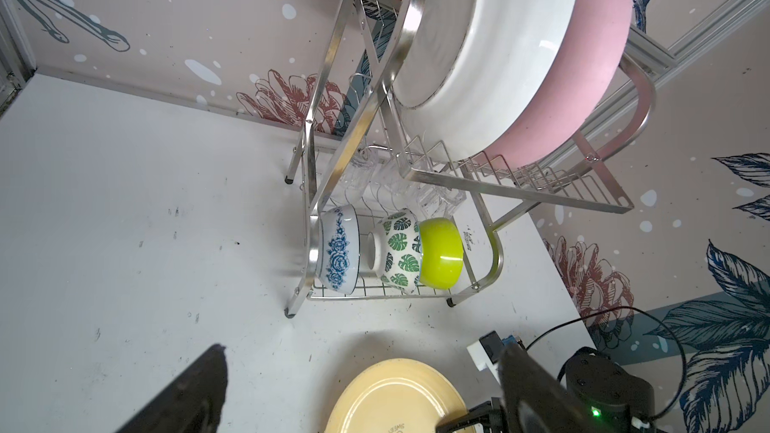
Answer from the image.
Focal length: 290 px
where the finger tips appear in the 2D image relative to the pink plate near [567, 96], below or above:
Below
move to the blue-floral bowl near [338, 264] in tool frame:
Left by 0.024 m, down by 0.145 m, forward by 0.216 m
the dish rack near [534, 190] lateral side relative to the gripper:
Right
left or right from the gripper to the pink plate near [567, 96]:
Right
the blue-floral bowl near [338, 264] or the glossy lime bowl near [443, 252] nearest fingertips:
The blue-floral bowl
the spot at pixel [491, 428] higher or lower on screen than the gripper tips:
Lower
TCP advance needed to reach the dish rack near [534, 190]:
0.151 m
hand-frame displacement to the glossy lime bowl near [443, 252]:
Right by 0.127 m, down by 0.179 m, forward by 0.282 m
